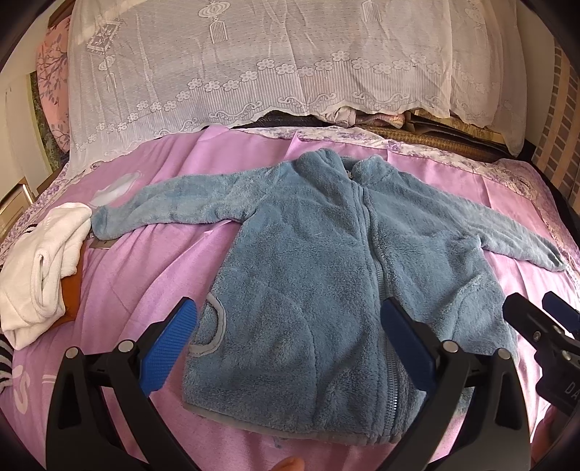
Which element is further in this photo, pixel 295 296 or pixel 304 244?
pixel 304 244

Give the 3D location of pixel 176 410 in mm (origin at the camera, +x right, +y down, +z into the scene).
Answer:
(-90, 140, 122)

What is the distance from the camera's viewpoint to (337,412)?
0.373ft

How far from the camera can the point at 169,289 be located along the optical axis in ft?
0.65

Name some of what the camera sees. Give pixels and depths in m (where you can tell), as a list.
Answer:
- pink bedsheet (144, 275): 0.215 m
- white garment (40, 268)
- blue fleece jacket (327, 275): 0.222 m

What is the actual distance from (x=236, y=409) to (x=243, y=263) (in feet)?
0.48

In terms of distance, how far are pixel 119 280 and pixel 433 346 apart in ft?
0.96

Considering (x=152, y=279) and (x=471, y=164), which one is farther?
(x=471, y=164)

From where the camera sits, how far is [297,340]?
6.62 inches

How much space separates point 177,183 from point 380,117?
58.0 cm

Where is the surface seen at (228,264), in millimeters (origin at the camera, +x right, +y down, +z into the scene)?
(-63, 29, 231)

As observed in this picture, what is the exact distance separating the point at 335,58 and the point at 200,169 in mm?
482

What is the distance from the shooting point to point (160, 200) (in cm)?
29.9

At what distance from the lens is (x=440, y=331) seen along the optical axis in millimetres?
146

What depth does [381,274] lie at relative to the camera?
0.22 meters

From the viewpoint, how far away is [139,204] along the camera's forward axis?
0.30 m

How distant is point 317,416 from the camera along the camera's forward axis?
113 mm

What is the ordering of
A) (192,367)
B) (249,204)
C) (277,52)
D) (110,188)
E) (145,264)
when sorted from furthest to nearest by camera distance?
(277,52) > (110,188) > (249,204) > (145,264) > (192,367)
